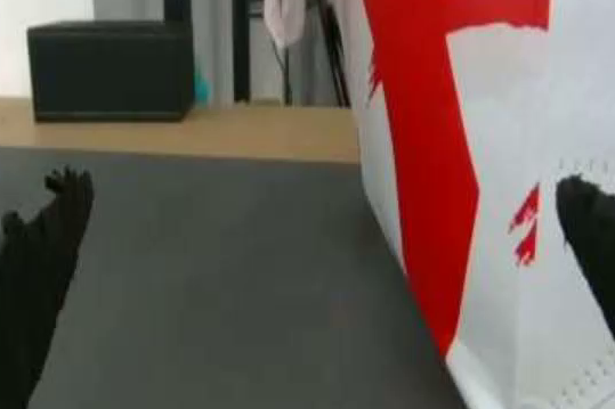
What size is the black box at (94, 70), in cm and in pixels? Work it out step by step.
Real size ≈ 21.2 cm
Opposite edges: (31, 71), (193, 70)
Size in pixels = √((193 − 31)² + (71 − 70)²) = 162 px
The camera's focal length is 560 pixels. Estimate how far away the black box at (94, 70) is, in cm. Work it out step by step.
Depth = focal length × real size / size in pixels = 560 × 21.2 / 162 = 73.3 cm
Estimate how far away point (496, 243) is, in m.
0.210
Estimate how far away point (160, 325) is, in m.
0.324
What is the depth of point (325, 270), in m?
0.383
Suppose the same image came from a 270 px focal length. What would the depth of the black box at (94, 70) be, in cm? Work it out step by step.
Depth = focal length × real size / size in pixels = 270 × 21.2 / 162 = 35.3 cm
